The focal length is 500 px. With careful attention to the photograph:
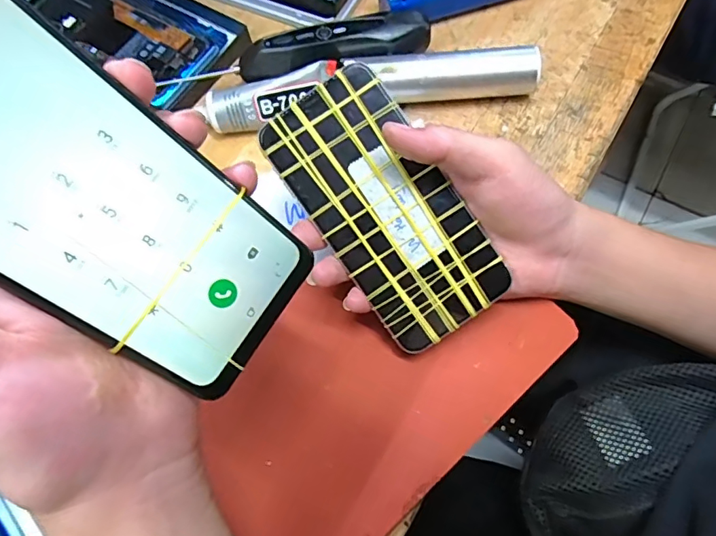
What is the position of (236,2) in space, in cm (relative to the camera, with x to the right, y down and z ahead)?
(-10.4, -22.8, 43.8)

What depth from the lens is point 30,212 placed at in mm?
163

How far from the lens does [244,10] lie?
1.439 feet

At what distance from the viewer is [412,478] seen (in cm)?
27.4

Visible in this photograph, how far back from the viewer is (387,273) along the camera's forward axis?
28.3cm

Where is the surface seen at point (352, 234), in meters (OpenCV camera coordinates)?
(-0.003, -0.019, 0.282)

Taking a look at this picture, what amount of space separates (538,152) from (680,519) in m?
0.27

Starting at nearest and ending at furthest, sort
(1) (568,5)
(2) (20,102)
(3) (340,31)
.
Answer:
(2) (20,102)
(3) (340,31)
(1) (568,5)

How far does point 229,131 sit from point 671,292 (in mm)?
320

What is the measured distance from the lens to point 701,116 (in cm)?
122.5

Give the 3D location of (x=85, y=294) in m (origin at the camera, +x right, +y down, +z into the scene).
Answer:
(-0.091, 0.009, 0.173)

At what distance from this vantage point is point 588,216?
28.1cm

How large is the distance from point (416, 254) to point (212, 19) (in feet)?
0.96

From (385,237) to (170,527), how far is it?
0.17 m

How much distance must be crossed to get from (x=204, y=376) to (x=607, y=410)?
28.6 centimetres

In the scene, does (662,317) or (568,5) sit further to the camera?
(568,5)

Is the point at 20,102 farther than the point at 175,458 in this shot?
No

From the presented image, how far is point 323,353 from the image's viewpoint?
306mm

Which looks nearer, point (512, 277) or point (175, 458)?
point (175, 458)

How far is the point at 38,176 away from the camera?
0.16m

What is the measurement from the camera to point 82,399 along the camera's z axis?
0.544 ft

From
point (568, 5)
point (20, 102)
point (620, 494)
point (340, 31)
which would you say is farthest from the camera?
point (568, 5)

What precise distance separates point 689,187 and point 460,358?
1.19 meters
